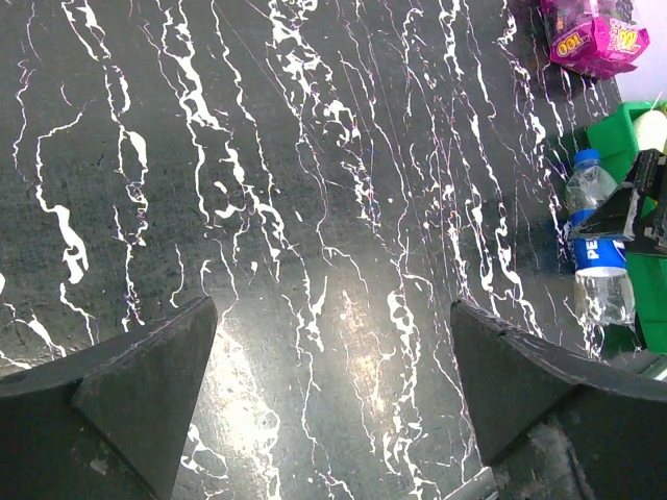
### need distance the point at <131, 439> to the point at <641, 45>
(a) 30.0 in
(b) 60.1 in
a

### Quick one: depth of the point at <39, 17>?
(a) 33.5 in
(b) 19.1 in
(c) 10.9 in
c

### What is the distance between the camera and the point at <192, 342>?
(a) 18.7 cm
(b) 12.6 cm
b

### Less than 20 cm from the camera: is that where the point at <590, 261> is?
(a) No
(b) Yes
a

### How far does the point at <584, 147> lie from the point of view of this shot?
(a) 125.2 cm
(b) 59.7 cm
b

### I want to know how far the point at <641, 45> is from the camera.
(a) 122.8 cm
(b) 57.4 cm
b

